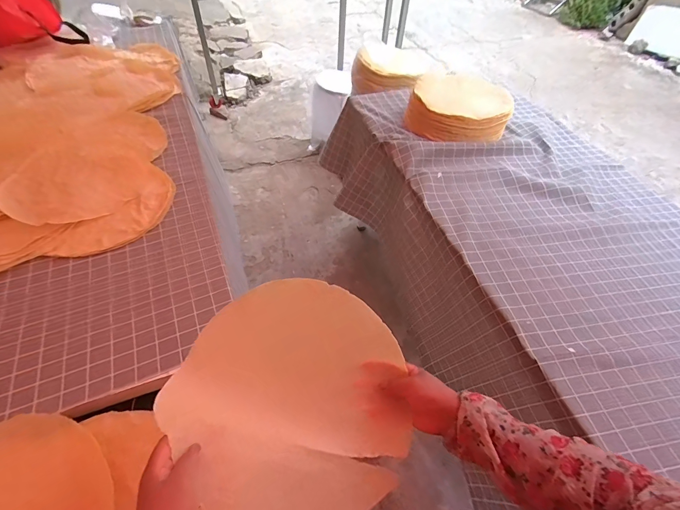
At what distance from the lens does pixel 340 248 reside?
1808 mm

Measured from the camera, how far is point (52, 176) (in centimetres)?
91.2

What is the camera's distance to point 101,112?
1.15 metres

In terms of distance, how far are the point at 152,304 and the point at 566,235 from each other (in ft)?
3.51

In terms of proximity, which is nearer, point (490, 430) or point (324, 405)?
point (490, 430)

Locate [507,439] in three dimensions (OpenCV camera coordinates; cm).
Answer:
(20.2, 22.3, 39.6)

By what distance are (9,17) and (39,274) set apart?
1429 millimetres

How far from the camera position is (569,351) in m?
0.70

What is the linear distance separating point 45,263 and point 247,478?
2.336ft

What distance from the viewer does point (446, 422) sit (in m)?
0.43

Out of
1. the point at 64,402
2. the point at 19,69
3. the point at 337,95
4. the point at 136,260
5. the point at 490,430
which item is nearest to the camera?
the point at 490,430

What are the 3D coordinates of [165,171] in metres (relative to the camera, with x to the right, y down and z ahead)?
(-0.521, -0.250, 0.980)

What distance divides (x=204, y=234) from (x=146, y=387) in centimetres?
37.5

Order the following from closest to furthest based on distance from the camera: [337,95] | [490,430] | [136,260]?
1. [490,430]
2. [136,260]
3. [337,95]

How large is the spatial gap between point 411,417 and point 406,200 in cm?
73.8

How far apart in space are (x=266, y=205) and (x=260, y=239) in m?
0.28

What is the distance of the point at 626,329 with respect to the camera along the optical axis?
75.4 cm

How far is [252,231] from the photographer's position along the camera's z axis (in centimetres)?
184.0

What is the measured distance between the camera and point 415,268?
1.08m

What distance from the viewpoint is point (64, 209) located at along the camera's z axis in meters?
0.84

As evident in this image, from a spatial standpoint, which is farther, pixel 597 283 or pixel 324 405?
pixel 597 283

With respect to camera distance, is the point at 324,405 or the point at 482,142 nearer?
the point at 324,405

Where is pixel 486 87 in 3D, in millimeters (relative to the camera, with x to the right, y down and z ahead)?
(555, -636, 1243)
